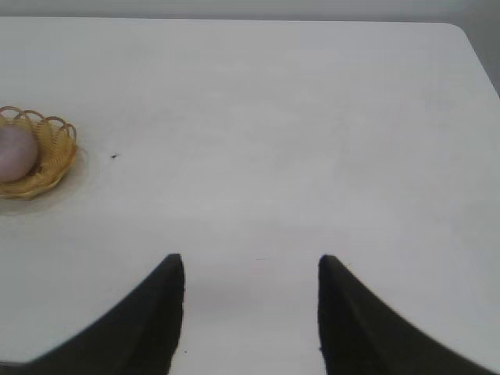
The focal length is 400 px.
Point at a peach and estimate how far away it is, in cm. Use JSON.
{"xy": [16, 153], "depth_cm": 38.1}
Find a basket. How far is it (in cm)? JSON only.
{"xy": [51, 156], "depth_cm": 41.2}
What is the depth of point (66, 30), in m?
0.62
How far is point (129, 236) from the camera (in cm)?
38.1
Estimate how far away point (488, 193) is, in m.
0.41
